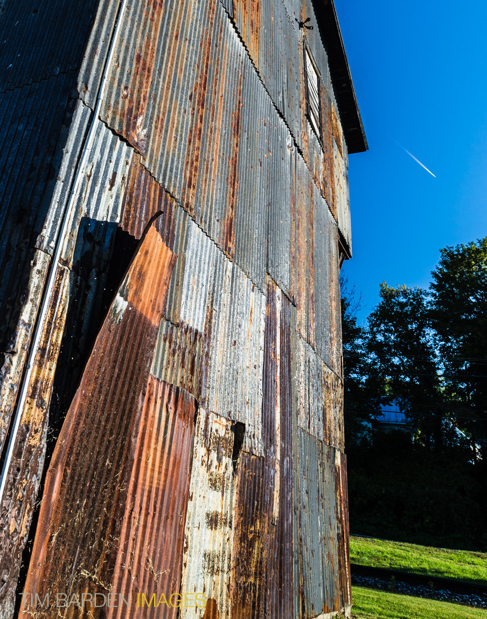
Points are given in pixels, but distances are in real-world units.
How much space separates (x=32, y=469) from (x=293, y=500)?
3924 mm

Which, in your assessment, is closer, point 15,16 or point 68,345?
point 68,345

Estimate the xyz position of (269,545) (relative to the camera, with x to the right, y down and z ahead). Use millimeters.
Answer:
(275, 2483, 4824)

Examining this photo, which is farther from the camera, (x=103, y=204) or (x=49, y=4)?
(x=49, y=4)

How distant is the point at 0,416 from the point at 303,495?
459 centimetres

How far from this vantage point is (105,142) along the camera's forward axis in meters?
3.33

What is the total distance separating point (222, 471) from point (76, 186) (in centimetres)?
273

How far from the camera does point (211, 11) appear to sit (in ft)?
17.5

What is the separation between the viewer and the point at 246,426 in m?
4.77

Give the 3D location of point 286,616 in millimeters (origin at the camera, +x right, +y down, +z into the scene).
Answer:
(471, 3373, 5047)

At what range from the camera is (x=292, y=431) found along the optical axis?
19.6 ft

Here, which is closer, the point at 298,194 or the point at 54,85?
the point at 54,85

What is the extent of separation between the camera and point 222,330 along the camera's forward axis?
457 cm

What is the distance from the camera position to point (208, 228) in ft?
15.0

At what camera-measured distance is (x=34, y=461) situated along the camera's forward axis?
2504 millimetres

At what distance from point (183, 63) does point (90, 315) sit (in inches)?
117

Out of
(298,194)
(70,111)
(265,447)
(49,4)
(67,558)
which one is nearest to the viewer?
(67,558)

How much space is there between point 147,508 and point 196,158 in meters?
3.16

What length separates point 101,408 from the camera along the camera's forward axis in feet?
9.37

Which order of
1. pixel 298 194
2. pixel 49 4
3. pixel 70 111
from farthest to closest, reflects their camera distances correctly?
pixel 298 194, pixel 49 4, pixel 70 111

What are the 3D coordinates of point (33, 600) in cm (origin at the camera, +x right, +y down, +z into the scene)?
(-107, 148, 233)

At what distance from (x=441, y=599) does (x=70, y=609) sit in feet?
32.0

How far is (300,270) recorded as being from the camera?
7273mm
